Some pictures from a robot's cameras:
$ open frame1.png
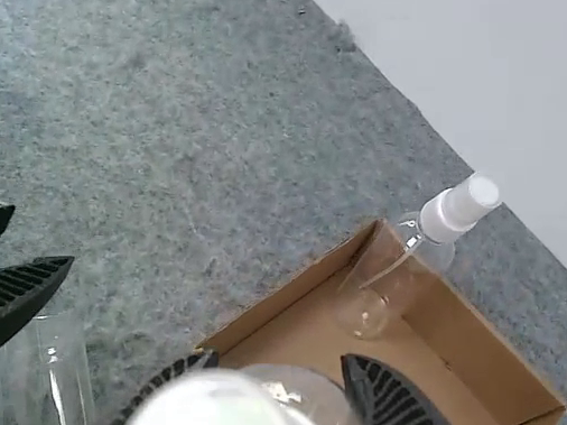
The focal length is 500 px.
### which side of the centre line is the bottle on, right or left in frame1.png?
right

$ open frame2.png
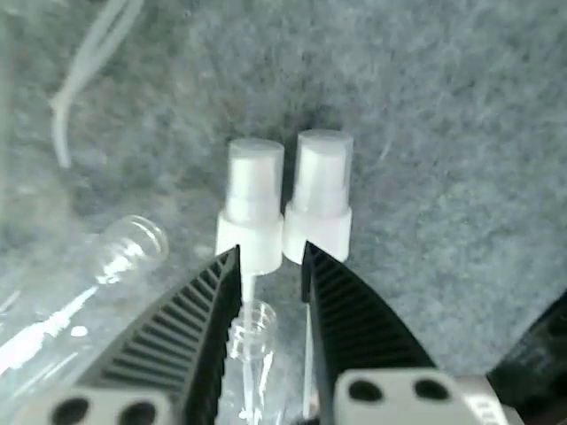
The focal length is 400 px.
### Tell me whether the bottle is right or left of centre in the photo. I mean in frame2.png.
left

